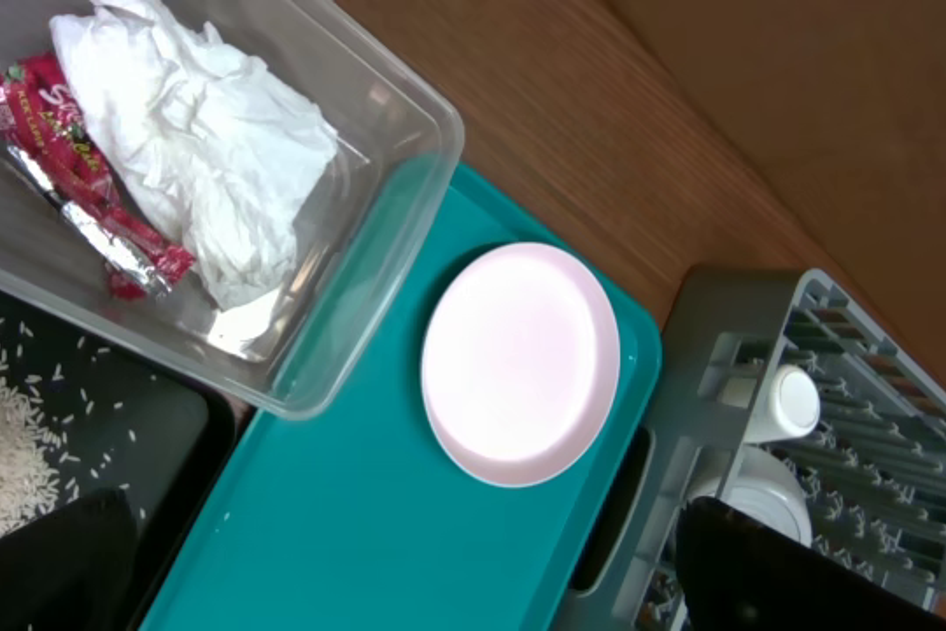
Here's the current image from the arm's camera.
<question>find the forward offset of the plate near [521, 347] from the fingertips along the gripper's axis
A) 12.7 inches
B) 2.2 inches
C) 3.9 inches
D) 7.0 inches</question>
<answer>A)</answer>
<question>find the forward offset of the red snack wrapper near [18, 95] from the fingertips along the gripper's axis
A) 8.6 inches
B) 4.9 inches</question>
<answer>A)</answer>
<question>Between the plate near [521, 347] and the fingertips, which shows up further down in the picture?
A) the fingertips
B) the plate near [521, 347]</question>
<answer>A)</answer>
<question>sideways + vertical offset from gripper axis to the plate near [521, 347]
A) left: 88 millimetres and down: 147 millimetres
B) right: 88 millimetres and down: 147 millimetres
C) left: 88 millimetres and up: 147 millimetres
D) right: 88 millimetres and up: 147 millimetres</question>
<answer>B)</answer>
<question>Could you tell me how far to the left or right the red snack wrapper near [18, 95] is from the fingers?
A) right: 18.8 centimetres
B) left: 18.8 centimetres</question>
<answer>B)</answer>
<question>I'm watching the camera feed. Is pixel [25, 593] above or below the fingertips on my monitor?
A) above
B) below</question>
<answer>B)</answer>
